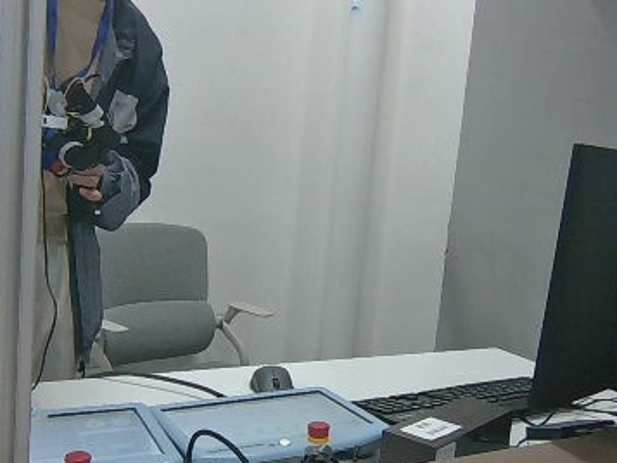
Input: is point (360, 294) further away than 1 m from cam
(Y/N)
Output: Y
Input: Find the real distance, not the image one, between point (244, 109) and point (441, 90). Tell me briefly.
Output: Around 0.71 m.
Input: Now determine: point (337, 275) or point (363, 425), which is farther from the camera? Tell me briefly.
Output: Probably point (337, 275).
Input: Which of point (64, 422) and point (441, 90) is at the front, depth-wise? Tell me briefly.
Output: The nearer one is point (64, 422).
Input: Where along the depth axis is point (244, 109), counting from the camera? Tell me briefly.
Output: 2.80 m, roughly.
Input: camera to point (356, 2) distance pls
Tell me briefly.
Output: Somewhere near 2.62 m.
